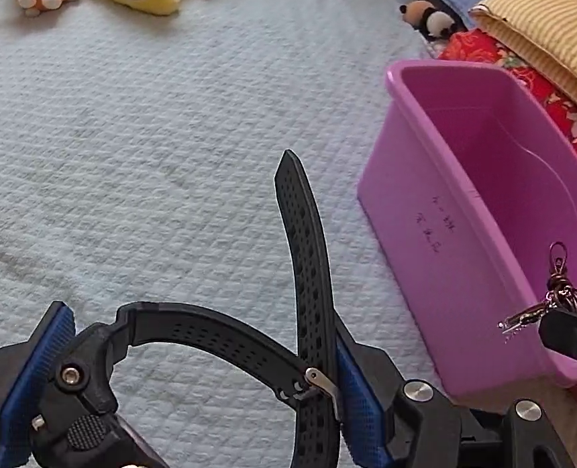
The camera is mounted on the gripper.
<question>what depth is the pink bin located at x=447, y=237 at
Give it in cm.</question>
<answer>37.6</answer>
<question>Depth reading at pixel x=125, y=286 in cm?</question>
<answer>38.8</answer>
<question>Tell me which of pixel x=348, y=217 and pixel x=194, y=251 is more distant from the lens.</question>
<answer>pixel x=348, y=217</answer>
